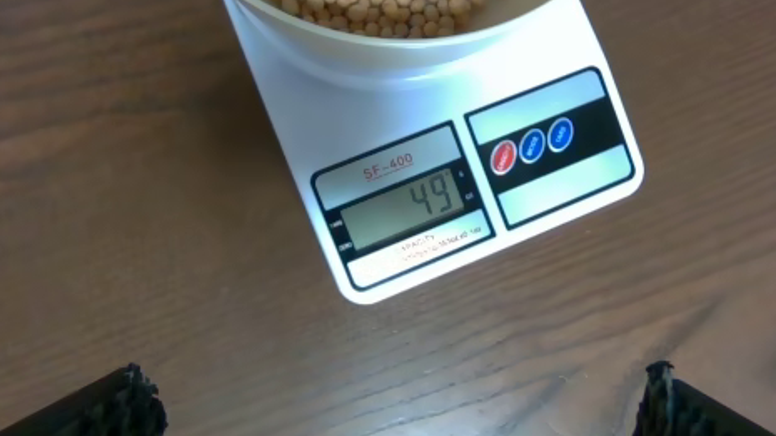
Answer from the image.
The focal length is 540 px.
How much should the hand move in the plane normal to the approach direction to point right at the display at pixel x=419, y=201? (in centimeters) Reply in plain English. The alignment correction needed for the display at pixel x=419, y=201 in the end effector's frame is 0.8 cm to the right and 2.9 cm down.
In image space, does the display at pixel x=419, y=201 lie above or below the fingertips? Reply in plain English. The display at pixel x=419, y=201 appears above the fingertips in the picture.
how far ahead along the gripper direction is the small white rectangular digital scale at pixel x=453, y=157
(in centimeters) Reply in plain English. To be level with the small white rectangular digital scale at pixel x=453, y=157, the gripper must still advance 16.1 cm.
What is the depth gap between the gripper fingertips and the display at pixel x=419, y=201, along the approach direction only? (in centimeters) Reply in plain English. The gripper's remaining advance to be level with the display at pixel x=419, y=201 is 15.1 cm.
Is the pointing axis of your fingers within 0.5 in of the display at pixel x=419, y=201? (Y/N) N.
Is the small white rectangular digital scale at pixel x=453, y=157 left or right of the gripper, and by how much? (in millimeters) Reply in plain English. The left/right gap between the gripper fingers and the small white rectangular digital scale at pixel x=453, y=157 measures 23 mm to the right.
